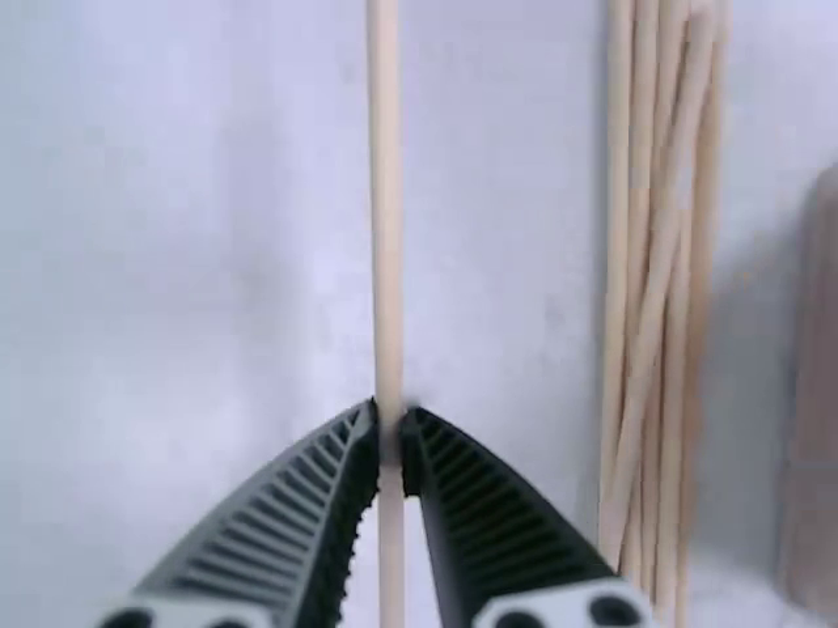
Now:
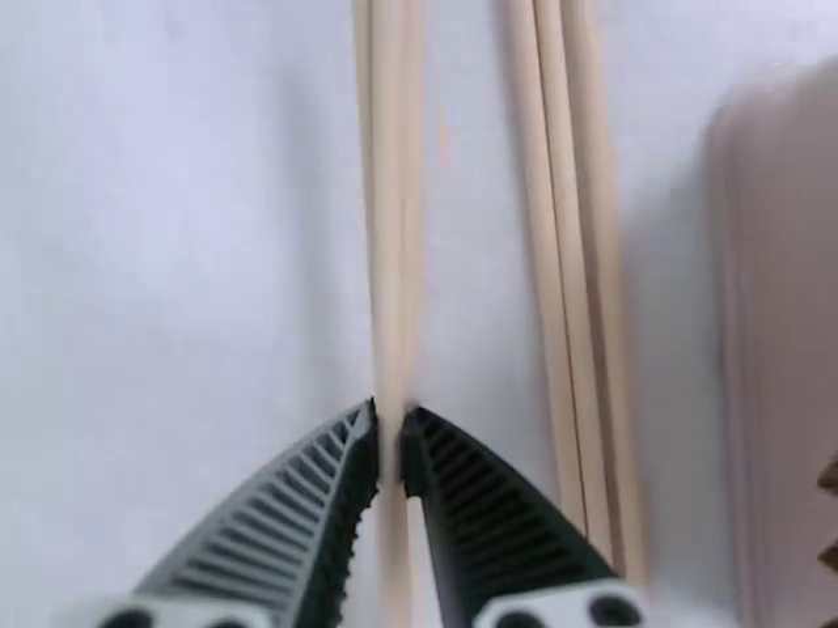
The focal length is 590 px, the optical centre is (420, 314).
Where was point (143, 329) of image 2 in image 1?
[299, 324]
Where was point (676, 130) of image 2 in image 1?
[787, 180]
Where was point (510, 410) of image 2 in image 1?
[614, 414]
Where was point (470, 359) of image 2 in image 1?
[584, 369]
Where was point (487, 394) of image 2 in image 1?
[596, 399]
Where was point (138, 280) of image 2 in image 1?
[296, 282]
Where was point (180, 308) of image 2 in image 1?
[332, 308]
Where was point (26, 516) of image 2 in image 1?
[190, 475]
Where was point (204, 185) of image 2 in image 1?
[359, 201]
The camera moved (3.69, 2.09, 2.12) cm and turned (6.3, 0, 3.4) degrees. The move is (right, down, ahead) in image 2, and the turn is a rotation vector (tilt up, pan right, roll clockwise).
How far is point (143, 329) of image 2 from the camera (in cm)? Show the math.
Match in image 1: (299, 324)
Lens distortion: small
With the camera's turn undone = (299, 324) rotated by (-6.3, 0, -3.4) degrees = (301, 396)
Shift in x = 301 - 143 = 158 px
Pixels from centre = 301 - 420 = -119 px
Depth = (focal length * move right - pixels from centre * move ahead) / shift = (590 * 3.69 - (-119) * 2.12) / 158 = (2177.1 - (-252.28)) / 158 = 2429.38 / 158 = 15.4 cm
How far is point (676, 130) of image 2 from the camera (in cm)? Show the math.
Match in image 1: (787, 180)
Lens distortion: small
With the camera's turn undone = (787, 180) rotated by (-6.3, 0, -3.4) degrees = (773, 226)
Shift in x = 773 - 676 = 97 px
Pixels from centre = 773 - 420 = 353 px
Depth = (focal length * move right - pixels from centre * move ahead) / shift = (590 * 3.69 - 353 * 2.12) / 97 = (2177.1 - 748.36) / 97 = 1428.74 / 97 = 14.7 cm
